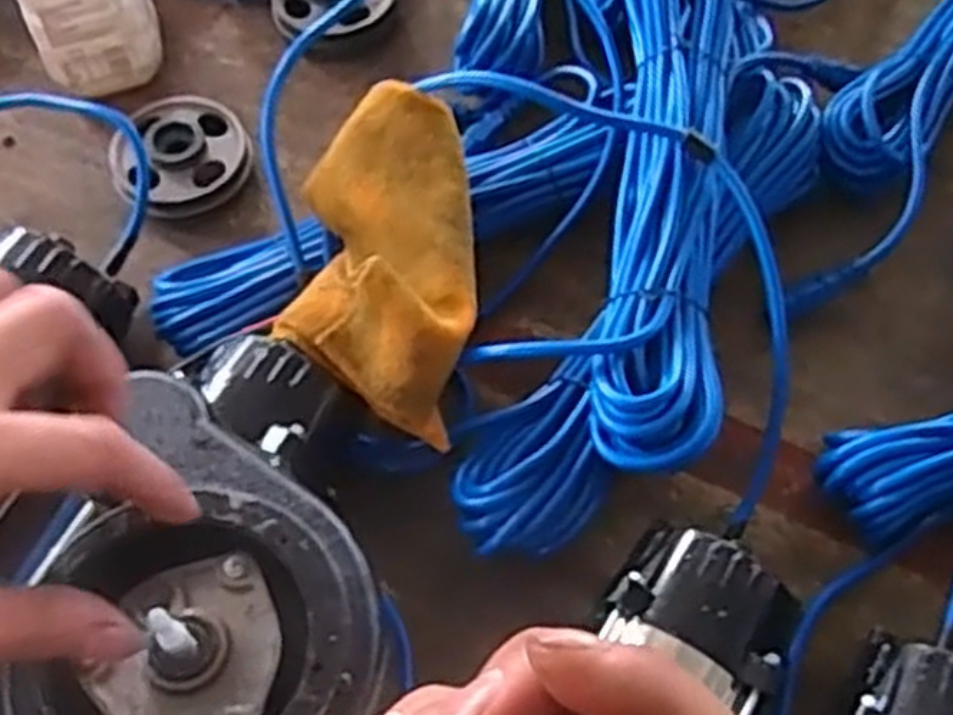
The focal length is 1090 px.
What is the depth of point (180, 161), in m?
0.714
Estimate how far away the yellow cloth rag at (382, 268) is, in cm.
60.9
